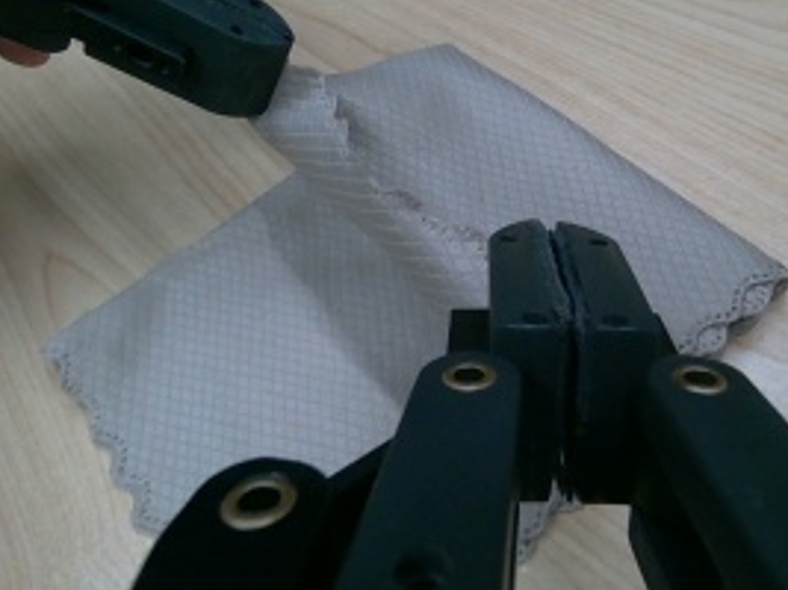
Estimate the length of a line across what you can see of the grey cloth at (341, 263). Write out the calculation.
Physical size: about 16.2 cm
Opposite edges: (52, 355), (634, 170)
Apparent size = sqrt((634 - 52)^2 + (355 - 170)^2) = 611 px
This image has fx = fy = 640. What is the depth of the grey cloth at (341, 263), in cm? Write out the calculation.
Depth = focal length * physical size / apparent size = 640 * 16.2 / 611 = 17.0 cm
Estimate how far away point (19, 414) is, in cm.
16.8
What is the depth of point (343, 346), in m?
0.160
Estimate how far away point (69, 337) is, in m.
0.174
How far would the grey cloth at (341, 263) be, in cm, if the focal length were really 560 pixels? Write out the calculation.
Depth = focal length * physical size / apparent size = 560 * 16.2 / 611 = 14.8 cm
